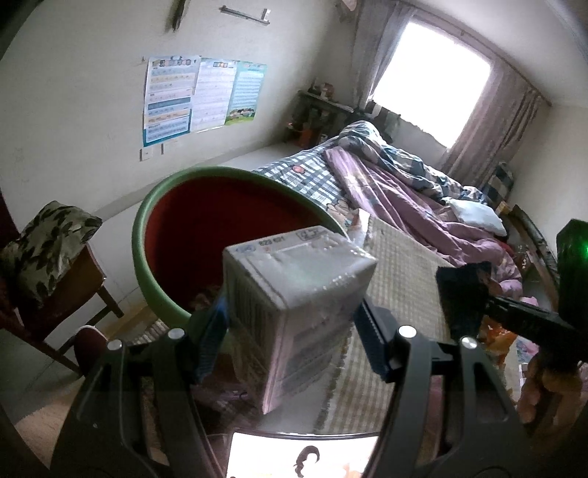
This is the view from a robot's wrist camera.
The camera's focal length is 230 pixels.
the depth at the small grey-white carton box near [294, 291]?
Around 6.7 cm
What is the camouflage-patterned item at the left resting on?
A wooden chair
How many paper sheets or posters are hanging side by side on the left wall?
There are three posters on the wall.
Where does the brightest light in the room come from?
The window
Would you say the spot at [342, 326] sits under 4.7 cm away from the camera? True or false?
False
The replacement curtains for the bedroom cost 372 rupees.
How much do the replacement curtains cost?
The replacement curtains cost 372 rupees.
